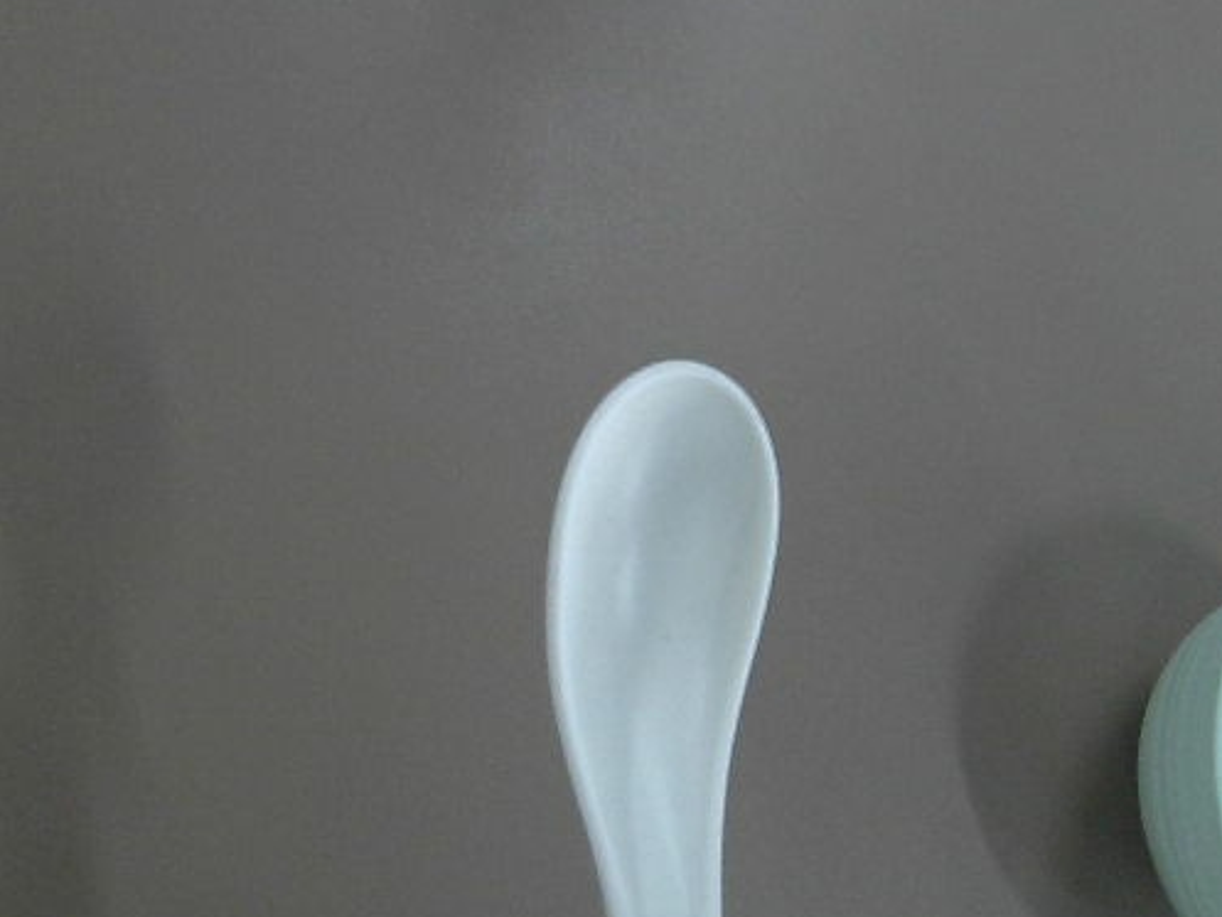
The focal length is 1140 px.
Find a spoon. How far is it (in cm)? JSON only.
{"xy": [667, 512], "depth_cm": 18.1}
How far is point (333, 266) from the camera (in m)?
0.302
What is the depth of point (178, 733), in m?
0.257
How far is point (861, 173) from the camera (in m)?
0.371
